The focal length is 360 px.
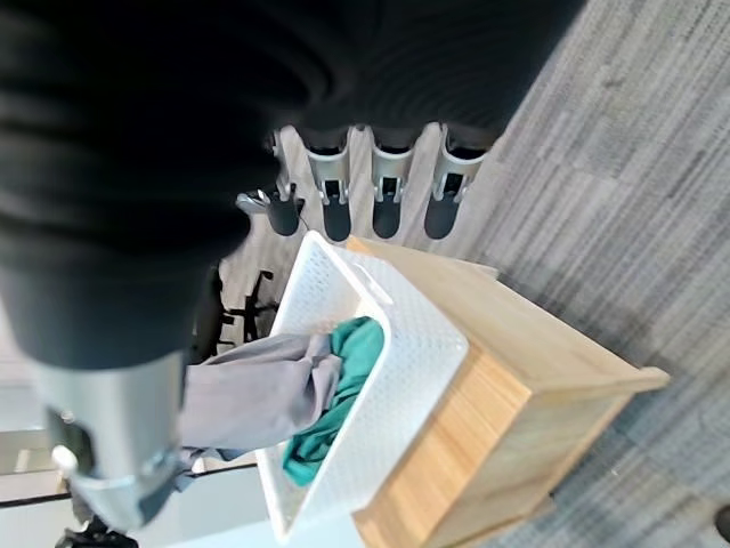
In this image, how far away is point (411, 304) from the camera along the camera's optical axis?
438 millimetres

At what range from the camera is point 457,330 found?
1.406ft

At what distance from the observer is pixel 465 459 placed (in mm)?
421

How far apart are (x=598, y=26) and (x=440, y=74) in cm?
89.0

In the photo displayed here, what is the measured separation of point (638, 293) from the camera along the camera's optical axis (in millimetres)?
619

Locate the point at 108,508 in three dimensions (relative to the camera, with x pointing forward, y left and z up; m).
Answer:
(0.076, 0.051, -0.046)

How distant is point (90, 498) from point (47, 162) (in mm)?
68

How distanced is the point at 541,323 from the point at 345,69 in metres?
0.612

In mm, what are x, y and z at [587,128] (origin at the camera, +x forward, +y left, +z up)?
(688, -458, 310)

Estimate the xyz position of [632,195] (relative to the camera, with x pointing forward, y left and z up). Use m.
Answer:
(0.629, -0.496, 0.167)

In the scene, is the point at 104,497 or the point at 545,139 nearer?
the point at 104,497

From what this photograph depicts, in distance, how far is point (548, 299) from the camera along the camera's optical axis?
74.0 centimetres

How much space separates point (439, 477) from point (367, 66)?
485mm

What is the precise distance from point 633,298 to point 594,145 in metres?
0.293

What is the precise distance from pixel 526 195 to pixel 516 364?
1.669 feet

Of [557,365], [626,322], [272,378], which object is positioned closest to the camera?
[557,365]

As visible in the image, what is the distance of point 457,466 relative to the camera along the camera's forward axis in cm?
43.0

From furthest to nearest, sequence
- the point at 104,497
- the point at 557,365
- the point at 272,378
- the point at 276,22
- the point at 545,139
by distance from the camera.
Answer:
1. the point at 545,139
2. the point at 272,378
3. the point at 557,365
4. the point at 104,497
5. the point at 276,22

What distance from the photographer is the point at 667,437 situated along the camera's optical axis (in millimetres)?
578

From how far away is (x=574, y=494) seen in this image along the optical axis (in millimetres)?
688

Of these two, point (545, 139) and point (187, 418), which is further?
point (545, 139)

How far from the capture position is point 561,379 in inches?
16.42

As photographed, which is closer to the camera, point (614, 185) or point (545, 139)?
point (614, 185)
